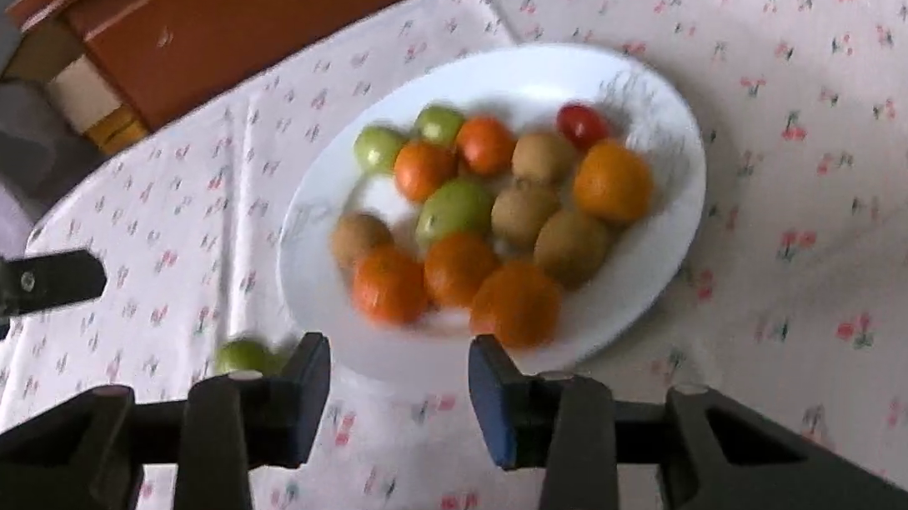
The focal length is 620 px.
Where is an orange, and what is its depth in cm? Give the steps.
Position in the image: (515, 306)
Edge pixels: (480, 288), (557, 321)
Size in the image = √((557 - 480)² + (321 - 288)²) = 84 px
Actual size ≈ 2.9 cm
Depth = focal length × actual size / size in the image = 620 × 2.9 / 84 = 21.4 cm
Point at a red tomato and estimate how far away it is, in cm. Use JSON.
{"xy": [579, 126], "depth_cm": 26.5}
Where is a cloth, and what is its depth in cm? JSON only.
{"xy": [871, 283], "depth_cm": 17.3}
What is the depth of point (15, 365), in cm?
37.0
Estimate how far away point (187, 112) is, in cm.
49.5
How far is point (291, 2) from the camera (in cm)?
44.0
